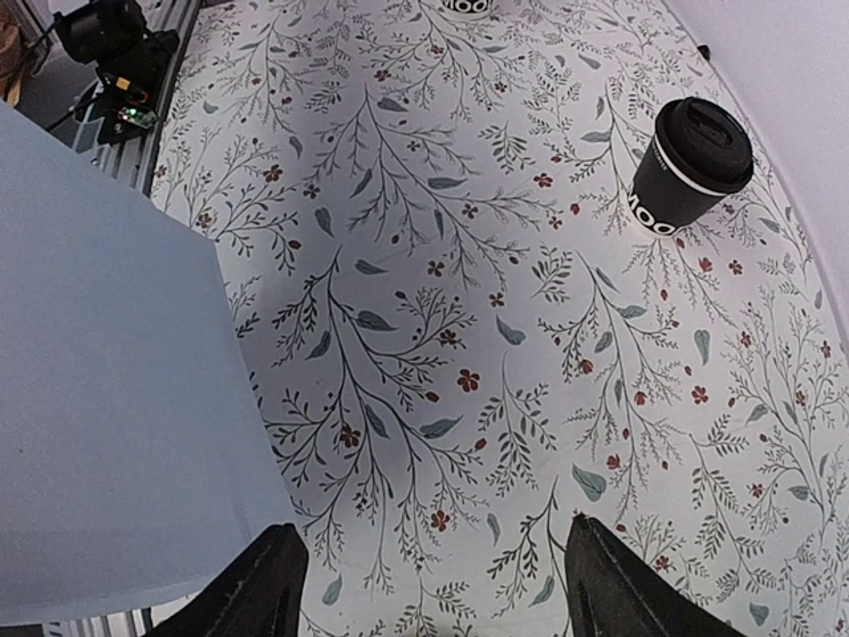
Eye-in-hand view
Prompt: Fingertips: closer than 9.3 inches to the cup at 697,162?
Response: Nope.

